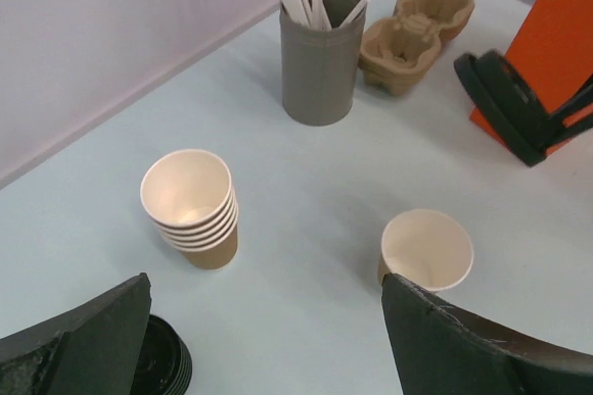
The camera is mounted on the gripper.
Counting everything to the gripper's right as seen by the camera, is the tan paper cup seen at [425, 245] one of the things counted? Answer in JSON.
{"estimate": "yes"}
If you push the tan paper cup sideways from its left side, as seen from the camera, does it move toward the gripper or away from the gripper? Answer in JSON.
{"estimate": "away from the gripper"}
